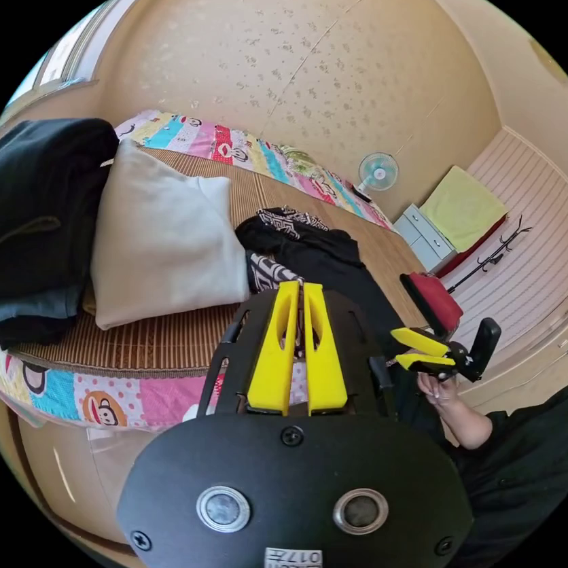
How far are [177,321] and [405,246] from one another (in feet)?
5.459

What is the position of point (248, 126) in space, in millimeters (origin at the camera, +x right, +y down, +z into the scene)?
(-328, -1308, 1284)

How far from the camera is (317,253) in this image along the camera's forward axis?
68.7cm

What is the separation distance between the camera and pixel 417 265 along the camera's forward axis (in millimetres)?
1279

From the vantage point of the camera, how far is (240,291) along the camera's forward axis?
1.062ft

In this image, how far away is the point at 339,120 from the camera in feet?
4.315

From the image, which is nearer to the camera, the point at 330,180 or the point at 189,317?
the point at 189,317

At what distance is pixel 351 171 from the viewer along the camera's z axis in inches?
69.31

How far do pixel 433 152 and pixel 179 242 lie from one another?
281.6 centimetres

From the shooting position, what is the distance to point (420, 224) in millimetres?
2095

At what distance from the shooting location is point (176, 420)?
24.8 cm

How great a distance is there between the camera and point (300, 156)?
1365mm

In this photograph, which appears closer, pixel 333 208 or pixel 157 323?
pixel 157 323

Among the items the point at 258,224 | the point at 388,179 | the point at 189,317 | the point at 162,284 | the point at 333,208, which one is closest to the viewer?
the point at 162,284

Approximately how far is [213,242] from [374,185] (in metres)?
1.872

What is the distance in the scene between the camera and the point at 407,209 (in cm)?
222.5

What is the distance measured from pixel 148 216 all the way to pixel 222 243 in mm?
140

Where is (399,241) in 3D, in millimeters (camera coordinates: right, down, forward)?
(962, -362, 1401)

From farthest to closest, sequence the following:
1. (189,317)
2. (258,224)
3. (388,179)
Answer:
1. (388,179)
2. (258,224)
3. (189,317)

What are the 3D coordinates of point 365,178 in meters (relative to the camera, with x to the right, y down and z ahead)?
(0.778, -1.048, 1.618)

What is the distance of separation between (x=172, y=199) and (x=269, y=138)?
1.553 meters

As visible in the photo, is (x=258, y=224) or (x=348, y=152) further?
(x=348, y=152)

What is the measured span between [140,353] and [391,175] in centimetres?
208.6
